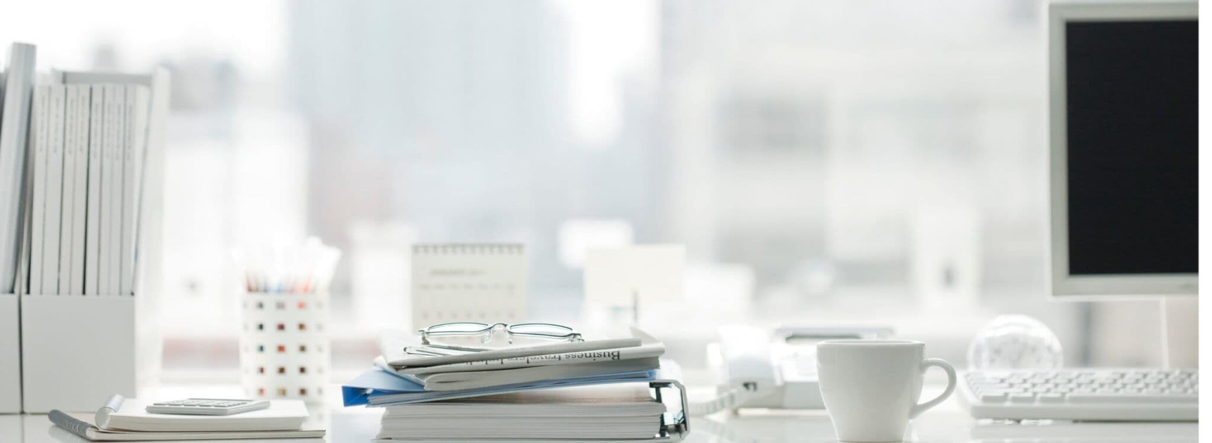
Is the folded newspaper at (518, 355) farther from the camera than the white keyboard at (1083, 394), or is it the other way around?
The white keyboard.

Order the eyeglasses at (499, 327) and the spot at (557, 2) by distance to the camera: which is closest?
The eyeglasses at (499, 327).

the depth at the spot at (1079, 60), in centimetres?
169 centimeters.

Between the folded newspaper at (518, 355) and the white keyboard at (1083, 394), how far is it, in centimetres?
62 centimeters.

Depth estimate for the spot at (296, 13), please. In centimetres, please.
219 centimeters.

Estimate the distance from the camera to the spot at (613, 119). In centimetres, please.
220 centimeters.

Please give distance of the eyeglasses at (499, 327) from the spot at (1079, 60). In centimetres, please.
75 centimeters.

